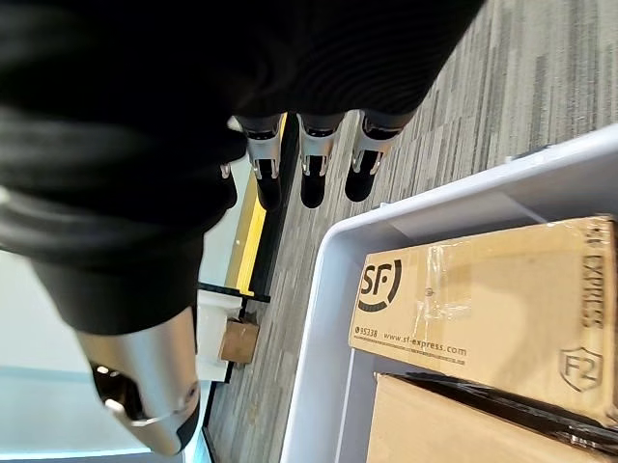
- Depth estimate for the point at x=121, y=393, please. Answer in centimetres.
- 7.4 centimetres
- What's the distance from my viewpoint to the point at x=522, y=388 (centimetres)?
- 19.3 centimetres
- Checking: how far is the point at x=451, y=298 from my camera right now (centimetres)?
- 24.5 centimetres
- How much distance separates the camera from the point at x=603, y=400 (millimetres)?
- 156 millimetres
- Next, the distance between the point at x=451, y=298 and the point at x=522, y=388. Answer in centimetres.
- 7.3 centimetres
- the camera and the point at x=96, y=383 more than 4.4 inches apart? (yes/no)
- no
